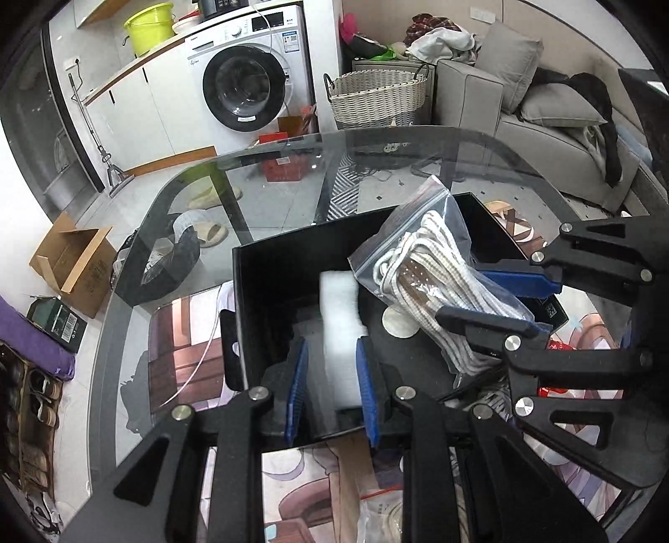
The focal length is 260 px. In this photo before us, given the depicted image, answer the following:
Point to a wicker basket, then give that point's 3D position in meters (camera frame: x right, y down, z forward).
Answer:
[379,98], at (0.167, -0.662, 0.770)

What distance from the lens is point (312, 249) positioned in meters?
0.163

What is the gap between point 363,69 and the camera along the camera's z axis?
0.969 m

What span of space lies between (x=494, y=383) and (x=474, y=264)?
0.077 meters

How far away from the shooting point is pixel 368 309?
0.188 meters

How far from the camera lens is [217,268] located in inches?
11.35

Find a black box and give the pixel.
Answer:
(255, 292)

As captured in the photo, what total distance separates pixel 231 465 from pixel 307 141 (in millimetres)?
462

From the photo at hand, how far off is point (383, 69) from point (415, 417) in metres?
1.385

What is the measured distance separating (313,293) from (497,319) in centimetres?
13.0

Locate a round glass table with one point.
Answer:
[292, 166]

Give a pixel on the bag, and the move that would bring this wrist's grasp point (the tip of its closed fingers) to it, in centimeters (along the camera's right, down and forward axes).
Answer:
(435,284), offset (5.2, -3.1, -0.5)

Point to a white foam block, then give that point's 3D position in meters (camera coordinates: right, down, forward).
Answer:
[339, 330], at (0.004, 0.032, 0.153)

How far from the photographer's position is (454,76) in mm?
742

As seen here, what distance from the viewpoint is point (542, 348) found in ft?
0.243

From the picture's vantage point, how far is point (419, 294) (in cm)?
13.1

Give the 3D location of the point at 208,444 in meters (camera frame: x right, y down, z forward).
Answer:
(-0.038, 0.051, 0.060)

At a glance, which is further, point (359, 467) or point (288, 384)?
point (359, 467)

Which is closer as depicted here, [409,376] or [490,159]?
[409,376]

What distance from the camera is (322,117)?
1090mm

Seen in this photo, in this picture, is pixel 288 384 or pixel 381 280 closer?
pixel 288 384

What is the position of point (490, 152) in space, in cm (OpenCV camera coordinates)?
(29.0, -23.1, 36.8)
